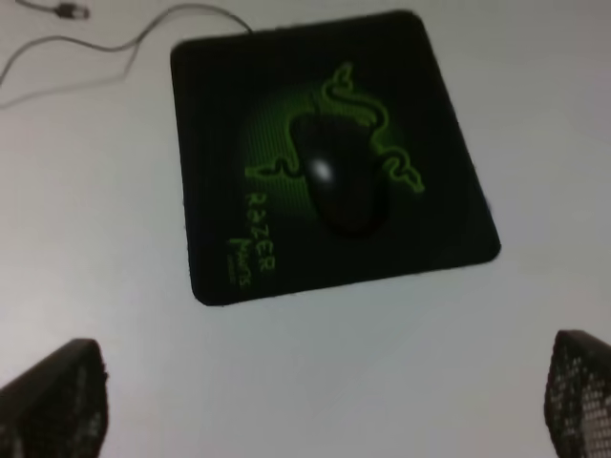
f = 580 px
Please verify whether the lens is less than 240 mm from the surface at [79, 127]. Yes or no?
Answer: no
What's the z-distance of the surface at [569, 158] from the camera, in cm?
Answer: 50.8 cm
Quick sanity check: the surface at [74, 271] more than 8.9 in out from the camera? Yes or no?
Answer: yes
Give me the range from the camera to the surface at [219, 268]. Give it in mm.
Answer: 468 mm
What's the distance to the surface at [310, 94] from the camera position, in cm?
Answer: 54.2 cm
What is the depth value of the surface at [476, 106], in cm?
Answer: 53.4 cm
